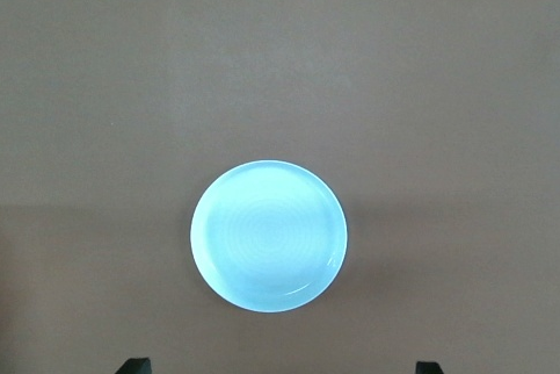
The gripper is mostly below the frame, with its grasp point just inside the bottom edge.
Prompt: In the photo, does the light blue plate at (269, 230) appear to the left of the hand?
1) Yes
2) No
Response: 1

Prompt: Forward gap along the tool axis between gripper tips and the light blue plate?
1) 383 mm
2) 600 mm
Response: 1

